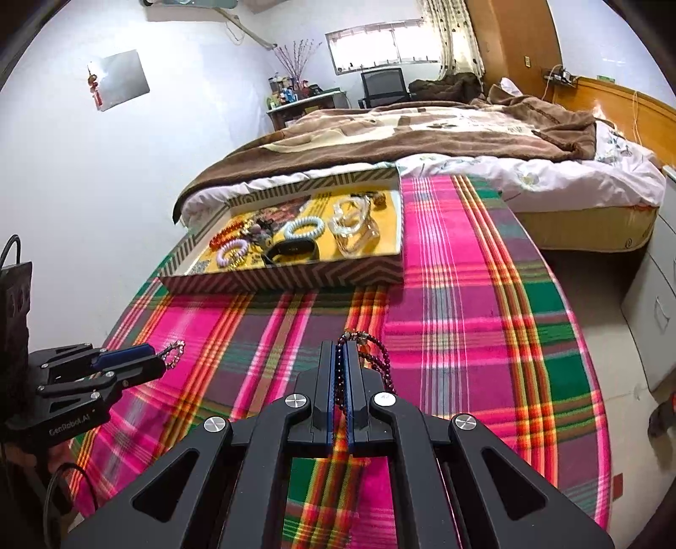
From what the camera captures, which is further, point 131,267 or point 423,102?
point 423,102

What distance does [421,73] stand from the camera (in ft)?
6.190

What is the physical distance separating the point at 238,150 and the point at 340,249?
1022 millimetres

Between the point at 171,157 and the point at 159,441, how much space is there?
1755mm

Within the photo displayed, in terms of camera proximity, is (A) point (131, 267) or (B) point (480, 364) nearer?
(B) point (480, 364)

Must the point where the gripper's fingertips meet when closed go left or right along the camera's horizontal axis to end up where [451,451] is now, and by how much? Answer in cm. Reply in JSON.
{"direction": "right", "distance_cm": 3.3}

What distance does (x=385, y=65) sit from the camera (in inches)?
77.55

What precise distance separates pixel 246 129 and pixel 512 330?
248.4 cm

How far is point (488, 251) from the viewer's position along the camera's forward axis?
0.774ft

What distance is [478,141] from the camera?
69.4 cm

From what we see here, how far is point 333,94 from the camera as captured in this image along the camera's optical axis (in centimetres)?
200.9

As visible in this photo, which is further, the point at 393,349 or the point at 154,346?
the point at 154,346

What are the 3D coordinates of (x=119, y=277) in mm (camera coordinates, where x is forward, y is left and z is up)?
(1051, 1179, 31)

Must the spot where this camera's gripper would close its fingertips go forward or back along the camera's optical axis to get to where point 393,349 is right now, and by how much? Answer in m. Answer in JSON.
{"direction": "forward", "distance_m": 0.058}

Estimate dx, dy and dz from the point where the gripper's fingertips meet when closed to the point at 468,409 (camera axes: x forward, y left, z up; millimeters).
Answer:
(8, -83, -44)

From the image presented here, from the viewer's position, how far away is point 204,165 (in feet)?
5.207

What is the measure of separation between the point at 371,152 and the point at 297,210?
46.8cm

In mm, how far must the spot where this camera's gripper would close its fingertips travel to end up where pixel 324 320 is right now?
97

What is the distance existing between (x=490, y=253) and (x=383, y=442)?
0.234 metres

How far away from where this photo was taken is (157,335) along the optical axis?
0.267 metres

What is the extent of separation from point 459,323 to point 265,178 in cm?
74.5

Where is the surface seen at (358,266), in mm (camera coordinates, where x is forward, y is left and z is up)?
(226, -19, 15)

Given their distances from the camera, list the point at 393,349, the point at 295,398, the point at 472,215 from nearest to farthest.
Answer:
the point at 295,398 < the point at 393,349 < the point at 472,215

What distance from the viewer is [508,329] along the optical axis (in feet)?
0.553

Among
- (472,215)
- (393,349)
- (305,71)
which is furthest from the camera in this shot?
(305,71)

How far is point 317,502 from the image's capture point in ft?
0.376

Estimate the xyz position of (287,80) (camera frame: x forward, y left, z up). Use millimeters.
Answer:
(2206, 545, 2257)
